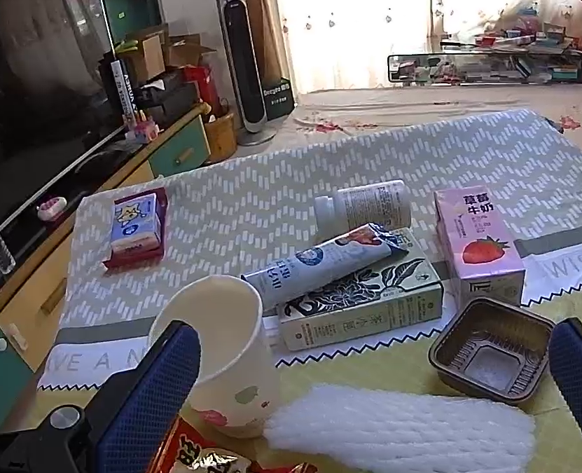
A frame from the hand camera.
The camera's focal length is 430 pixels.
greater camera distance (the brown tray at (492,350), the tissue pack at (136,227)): tissue pack
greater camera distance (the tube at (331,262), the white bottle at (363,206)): white bottle
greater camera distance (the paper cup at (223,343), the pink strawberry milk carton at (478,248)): pink strawberry milk carton
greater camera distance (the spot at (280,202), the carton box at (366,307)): spot at (280,202)
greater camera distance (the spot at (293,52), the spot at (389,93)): spot at (293,52)
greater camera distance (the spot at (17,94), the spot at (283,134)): spot at (283,134)
